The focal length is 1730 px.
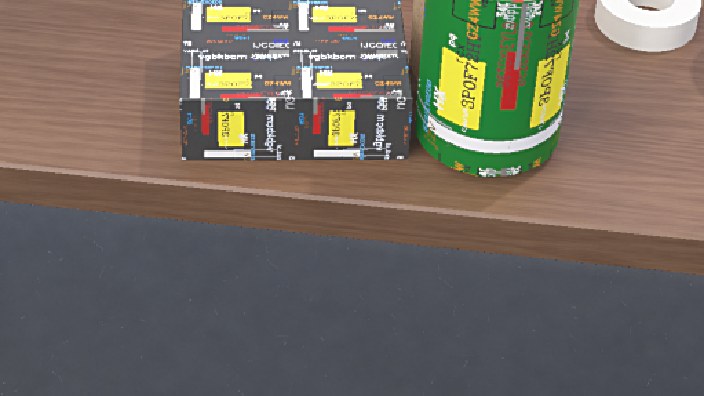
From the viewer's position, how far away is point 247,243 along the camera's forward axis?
7.387 ft

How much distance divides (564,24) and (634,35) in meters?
0.16

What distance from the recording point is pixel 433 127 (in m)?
0.97

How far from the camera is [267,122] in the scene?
96.0 cm

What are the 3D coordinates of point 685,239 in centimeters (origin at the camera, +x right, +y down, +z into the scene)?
(18.4, 2.3, 94.7)

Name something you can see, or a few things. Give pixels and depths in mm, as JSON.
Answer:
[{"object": "jar", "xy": [498, 29], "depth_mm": 899}]

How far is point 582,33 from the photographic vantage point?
1080mm

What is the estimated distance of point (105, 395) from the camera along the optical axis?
205.3 centimetres

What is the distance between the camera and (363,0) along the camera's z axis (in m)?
1.02

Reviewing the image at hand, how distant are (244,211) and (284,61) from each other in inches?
3.43

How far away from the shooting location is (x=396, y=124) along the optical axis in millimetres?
966

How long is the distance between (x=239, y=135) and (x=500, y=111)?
147 millimetres

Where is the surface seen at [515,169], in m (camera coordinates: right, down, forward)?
(0.092, -0.016, 0.967)

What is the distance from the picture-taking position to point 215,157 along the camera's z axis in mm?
975
